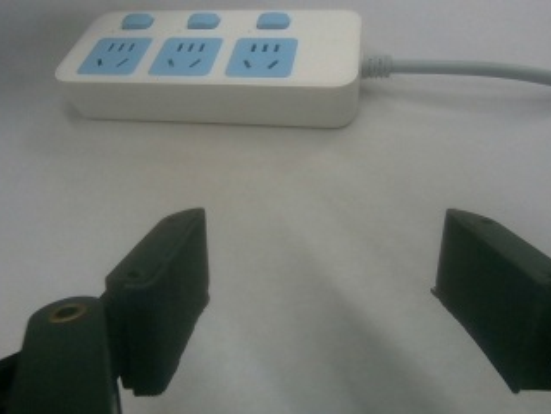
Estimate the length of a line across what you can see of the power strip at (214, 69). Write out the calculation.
Physical size: about 15.8 cm
Edges: (57, 69), (359, 69)
Size in the image = 359 - 57 = 302 px
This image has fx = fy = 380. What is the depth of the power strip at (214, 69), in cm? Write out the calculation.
Distance from the camera = focal length * physical size / size in the image = 380 * 15.8 / 302 = 19.9 cm
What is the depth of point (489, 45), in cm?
21.8
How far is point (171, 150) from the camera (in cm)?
19.5
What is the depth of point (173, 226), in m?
0.087
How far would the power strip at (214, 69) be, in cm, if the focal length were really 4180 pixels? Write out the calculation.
Distance from the camera = focal length * physical size / size in the image = 4180 * 15.8 / 302 = 218.7 cm
